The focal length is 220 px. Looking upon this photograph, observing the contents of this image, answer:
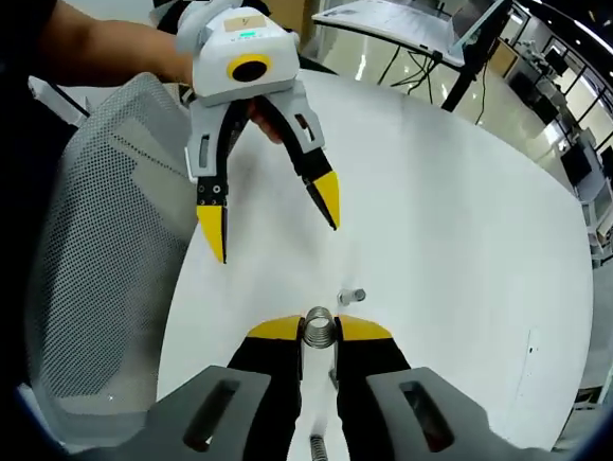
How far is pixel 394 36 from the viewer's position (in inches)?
8.83

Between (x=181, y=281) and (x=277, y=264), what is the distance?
12.0cm

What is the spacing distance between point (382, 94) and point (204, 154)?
382 millimetres

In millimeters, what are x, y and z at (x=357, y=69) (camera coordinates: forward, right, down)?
(1533, 432, -1377)

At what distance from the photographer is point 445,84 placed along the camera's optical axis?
1.66 m

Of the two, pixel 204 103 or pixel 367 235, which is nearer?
pixel 204 103

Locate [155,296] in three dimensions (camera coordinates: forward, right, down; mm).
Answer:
(239, -200, 89)

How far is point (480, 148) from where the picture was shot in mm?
344

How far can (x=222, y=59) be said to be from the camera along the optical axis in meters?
0.09

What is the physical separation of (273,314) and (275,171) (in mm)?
180

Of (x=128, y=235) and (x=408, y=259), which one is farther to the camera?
(x=408, y=259)

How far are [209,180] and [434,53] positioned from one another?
1.155 feet

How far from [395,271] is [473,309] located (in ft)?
0.46

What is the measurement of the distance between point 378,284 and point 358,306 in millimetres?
35

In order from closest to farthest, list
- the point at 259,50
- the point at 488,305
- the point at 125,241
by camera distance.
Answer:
the point at 259,50, the point at 125,241, the point at 488,305

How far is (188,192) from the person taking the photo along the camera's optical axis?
10.95 inches

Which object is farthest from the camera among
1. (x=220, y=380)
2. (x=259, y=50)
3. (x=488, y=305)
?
(x=488, y=305)

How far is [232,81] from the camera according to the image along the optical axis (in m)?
0.11

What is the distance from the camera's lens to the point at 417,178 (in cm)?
30.1

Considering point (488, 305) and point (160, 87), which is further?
point (488, 305)

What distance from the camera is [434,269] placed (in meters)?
0.25

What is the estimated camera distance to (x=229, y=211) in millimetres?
267

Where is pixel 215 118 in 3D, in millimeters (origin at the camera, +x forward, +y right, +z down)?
(144, -69, -84)
